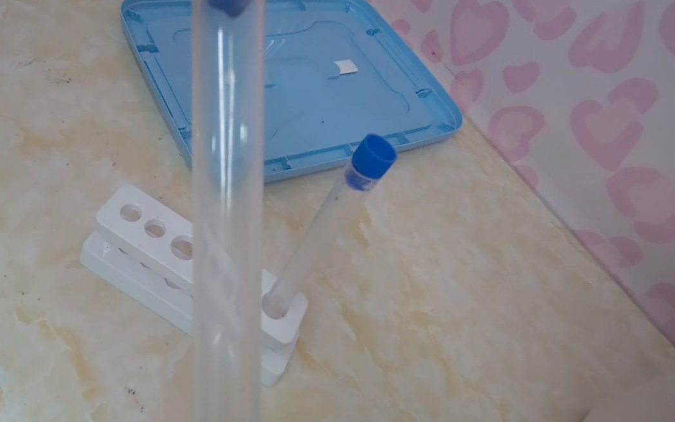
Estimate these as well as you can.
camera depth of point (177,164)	35 centimeters
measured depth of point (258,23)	9 centimeters
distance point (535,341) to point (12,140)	46 centimeters
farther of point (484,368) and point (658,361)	Point (658,361)
